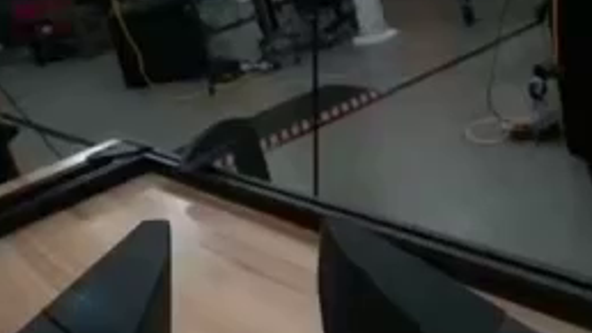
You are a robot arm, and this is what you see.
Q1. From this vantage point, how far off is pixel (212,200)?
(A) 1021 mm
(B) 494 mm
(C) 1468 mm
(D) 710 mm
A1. D

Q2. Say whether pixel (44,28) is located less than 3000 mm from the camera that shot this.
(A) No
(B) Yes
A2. A

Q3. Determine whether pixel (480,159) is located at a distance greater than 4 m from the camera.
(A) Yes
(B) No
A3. B

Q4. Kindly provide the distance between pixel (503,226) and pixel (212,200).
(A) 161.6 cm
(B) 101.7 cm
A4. A

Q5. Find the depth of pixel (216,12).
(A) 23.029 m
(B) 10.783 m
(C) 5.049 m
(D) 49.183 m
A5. C

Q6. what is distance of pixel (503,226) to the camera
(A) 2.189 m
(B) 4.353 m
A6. A

